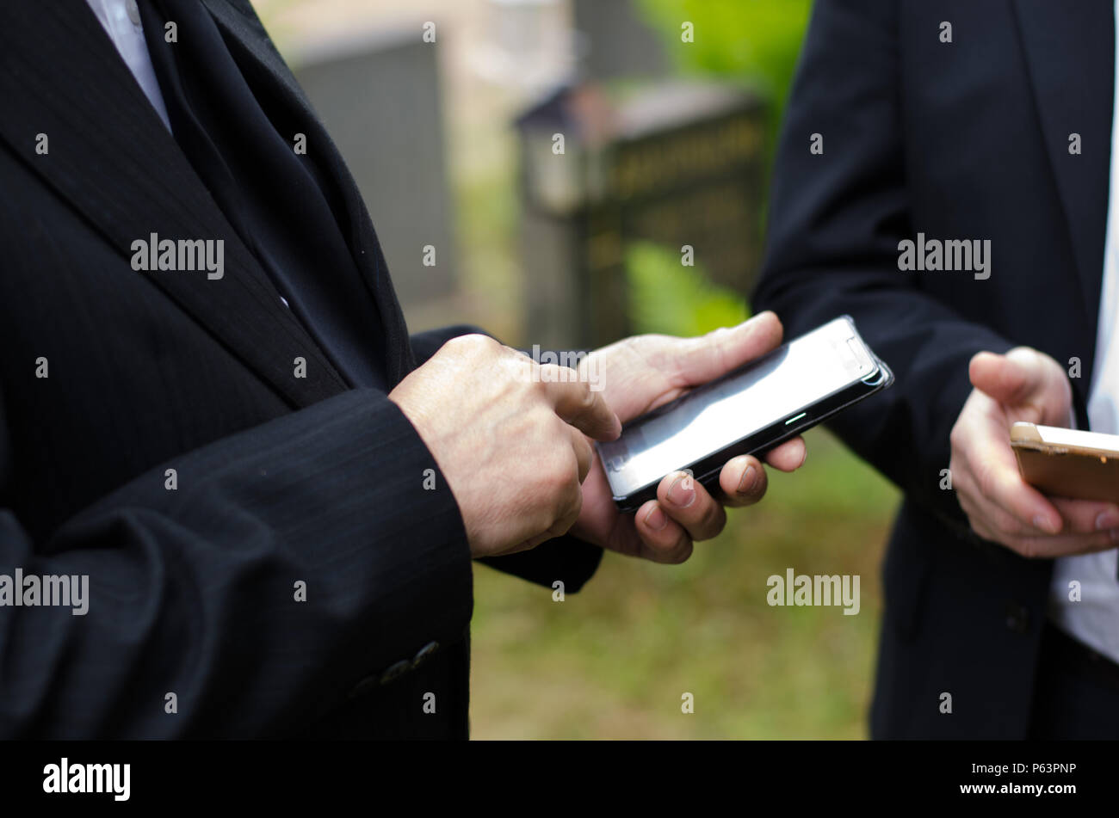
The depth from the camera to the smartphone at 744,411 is 72.0 centimeters.
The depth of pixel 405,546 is 56.2 centimeters.
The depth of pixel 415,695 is 62.8 centimeters.
